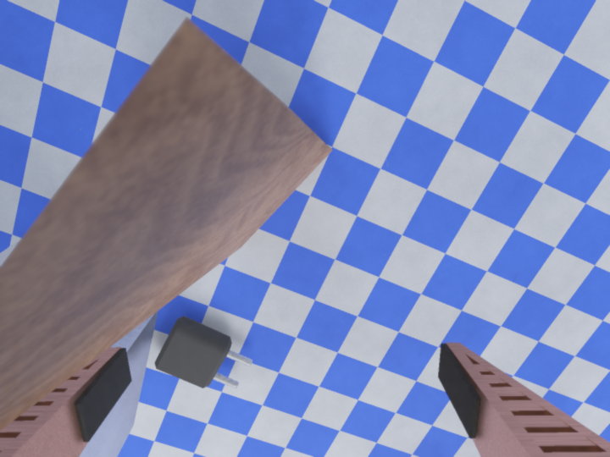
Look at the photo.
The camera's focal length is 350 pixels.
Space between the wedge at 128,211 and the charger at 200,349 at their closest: 5.4 cm
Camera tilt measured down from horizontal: 72°
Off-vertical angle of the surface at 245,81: 11°
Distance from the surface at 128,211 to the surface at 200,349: 19.2 cm
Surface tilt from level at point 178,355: 0°
